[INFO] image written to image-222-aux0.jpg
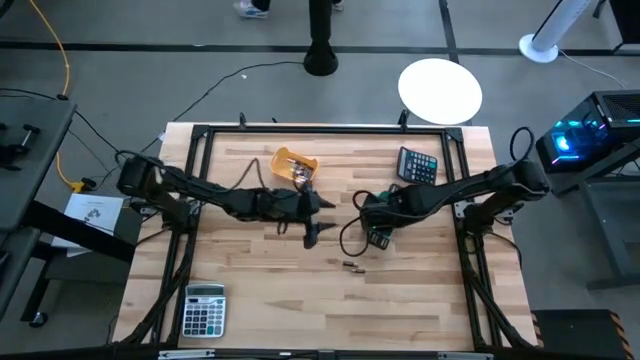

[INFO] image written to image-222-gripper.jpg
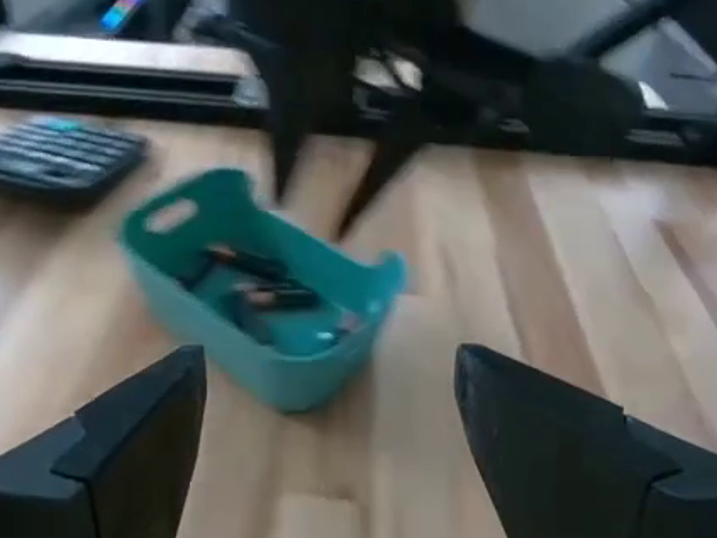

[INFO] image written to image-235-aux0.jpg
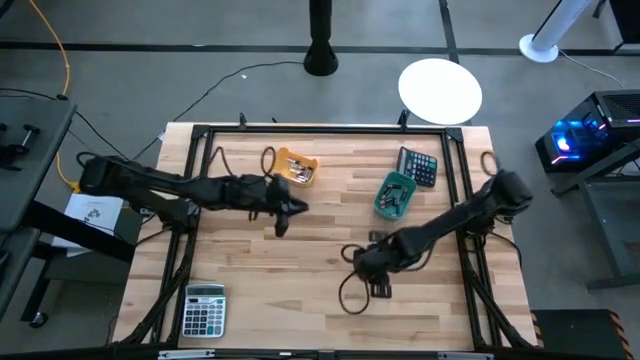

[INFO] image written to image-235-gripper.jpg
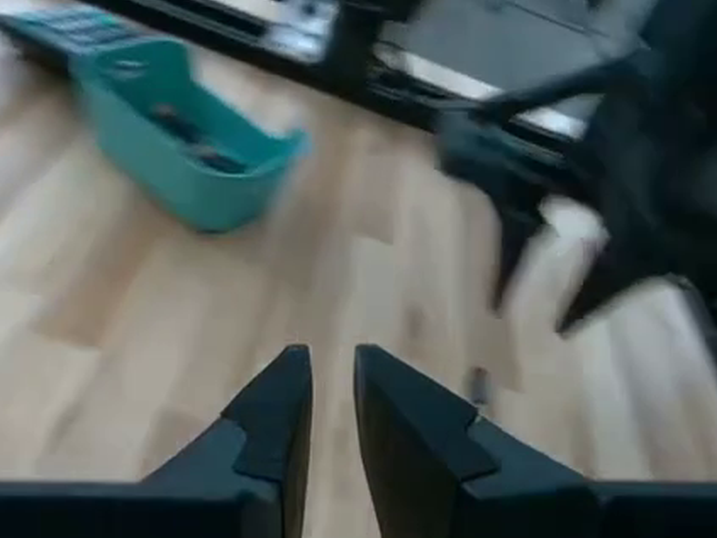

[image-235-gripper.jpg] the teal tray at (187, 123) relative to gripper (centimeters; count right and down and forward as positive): (-9.2, -2.2, 35.4)
